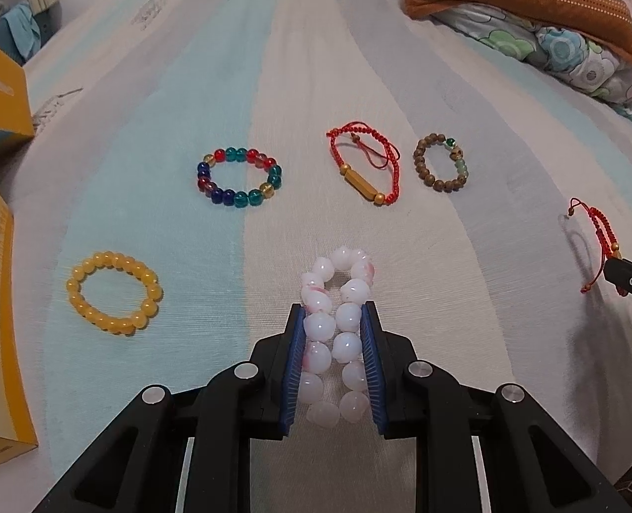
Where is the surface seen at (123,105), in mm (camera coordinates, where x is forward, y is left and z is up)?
(291, 244, 184)

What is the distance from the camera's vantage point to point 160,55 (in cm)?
38.6

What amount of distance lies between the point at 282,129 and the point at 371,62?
222 millimetres

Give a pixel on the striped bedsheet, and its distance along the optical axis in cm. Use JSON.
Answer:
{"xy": [458, 65], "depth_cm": 40.3}

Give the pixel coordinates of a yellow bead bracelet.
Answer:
(113, 292)

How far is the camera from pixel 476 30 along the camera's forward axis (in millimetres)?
528

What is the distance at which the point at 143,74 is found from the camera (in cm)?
34.4

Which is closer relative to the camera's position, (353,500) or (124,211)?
(353,500)

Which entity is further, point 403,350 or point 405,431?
point 403,350

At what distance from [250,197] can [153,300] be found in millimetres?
92

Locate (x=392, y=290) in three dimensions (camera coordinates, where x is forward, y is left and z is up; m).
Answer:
(0.172, -0.044, -0.020)

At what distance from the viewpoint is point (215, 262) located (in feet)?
0.58

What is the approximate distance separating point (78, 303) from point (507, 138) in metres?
0.42

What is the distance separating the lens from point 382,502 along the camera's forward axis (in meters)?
0.11

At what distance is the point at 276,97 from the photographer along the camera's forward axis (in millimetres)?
287

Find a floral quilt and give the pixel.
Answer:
(563, 48)

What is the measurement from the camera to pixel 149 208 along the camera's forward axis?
0.20m

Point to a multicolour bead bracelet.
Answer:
(238, 178)

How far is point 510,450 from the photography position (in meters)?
0.05

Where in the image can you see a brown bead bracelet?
(441, 164)

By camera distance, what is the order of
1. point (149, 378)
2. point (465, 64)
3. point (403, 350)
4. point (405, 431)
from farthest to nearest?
point (465, 64) > point (149, 378) > point (403, 350) > point (405, 431)
